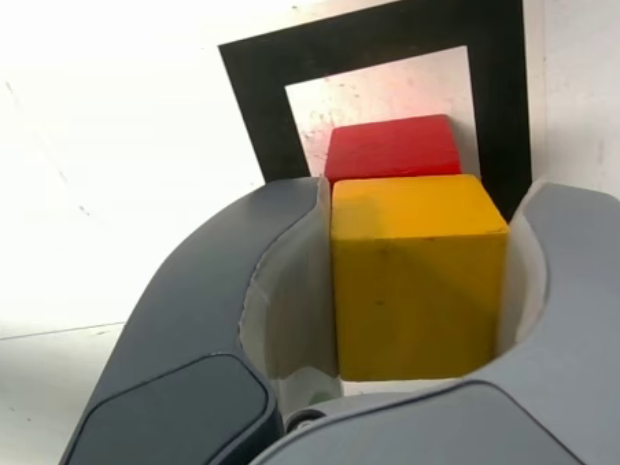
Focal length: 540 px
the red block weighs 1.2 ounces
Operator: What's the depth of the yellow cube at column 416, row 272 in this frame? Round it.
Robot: 0.11 m
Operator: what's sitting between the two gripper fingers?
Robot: a yellow block
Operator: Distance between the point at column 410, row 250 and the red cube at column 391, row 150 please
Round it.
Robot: 0.06 m
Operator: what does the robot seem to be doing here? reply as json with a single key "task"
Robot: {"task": "picking up or placing a block"}
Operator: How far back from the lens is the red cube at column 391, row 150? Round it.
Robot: 0.16 m
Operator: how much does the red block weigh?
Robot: 1.2 ounces
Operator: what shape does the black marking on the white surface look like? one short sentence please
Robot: it looks like a square outline, partly hidden from view.
